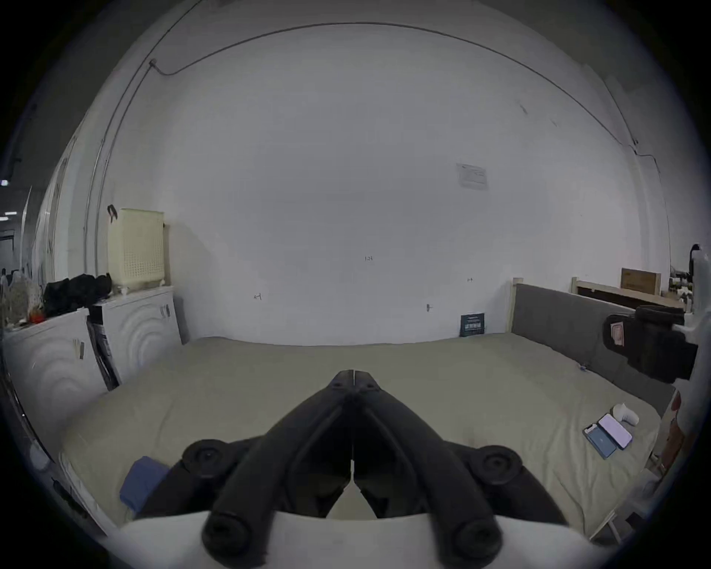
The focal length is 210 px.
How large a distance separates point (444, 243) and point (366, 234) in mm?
450

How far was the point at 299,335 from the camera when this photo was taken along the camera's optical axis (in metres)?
1.17

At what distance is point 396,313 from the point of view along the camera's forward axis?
116.4cm

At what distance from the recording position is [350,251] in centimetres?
111.6

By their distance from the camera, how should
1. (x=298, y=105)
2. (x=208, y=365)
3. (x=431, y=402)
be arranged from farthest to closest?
(x=298, y=105)
(x=208, y=365)
(x=431, y=402)

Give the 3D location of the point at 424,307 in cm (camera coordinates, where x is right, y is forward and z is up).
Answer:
(39.2, 116.5, -12.5)

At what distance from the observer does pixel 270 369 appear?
32.23 inches

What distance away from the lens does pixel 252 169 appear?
1.03 m

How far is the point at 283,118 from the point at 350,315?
4.219ft

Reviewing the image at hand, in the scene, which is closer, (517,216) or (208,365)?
(208,365)

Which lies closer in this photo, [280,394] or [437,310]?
[280,394]

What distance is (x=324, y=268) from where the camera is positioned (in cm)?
112.3

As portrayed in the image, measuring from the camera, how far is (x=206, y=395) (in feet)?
1.84

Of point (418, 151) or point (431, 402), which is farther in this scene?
point (418, 151)

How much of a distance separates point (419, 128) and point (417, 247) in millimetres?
765

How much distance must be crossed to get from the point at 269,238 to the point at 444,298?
105.9 cm

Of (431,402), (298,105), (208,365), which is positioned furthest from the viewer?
(298,105)

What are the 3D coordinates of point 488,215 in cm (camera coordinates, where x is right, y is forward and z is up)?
(83.4, 110.3, 44.2)

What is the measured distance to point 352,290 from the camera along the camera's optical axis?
114.3 centimetres

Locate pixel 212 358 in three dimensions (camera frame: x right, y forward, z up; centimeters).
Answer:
(-71.6, 84.9, -36.3)

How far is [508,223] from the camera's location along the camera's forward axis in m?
1.11

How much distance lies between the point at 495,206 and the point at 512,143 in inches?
24.41

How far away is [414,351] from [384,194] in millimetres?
847
